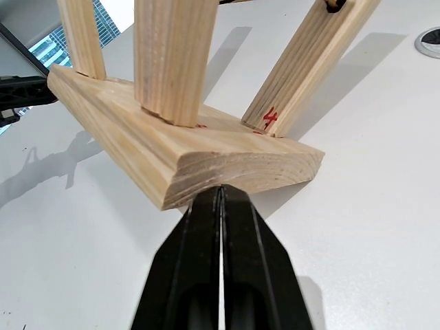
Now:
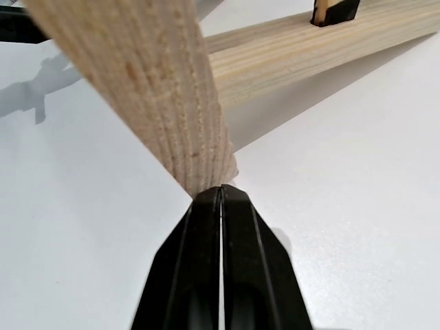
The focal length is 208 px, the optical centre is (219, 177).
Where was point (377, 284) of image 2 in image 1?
[378, 308]
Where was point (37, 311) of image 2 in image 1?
out of view
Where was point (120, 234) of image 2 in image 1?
hidden
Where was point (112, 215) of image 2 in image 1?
[136, 263]
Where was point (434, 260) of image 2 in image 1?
[426, 279]
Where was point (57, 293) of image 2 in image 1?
out of view
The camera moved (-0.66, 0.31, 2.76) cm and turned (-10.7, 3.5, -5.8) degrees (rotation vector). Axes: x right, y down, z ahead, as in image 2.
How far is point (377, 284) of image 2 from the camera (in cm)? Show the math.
Same point in image 1: (378, 308)
Lens distortion: small
Corrected for the turn = (378, 308) rotated by (10.7, -3.5, 5.8) degrees = (335, 267)
Parallax in x = 335 - 377 = -42 px
Pixels from centre = 335 - 219 = 116 px
Depth = (focal length * move right - pixels from centre * move ahead) / parallax = (208 * (-0.66) - 116 * 2.76) / (-42) = (-137.28 - 320.16) / (-42) = -457.44 / (-42) = 10.9 cm
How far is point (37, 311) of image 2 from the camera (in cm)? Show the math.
Same point in image 1: out of view, so can't triangulate
Depth by eye ≈ 15.3 cm
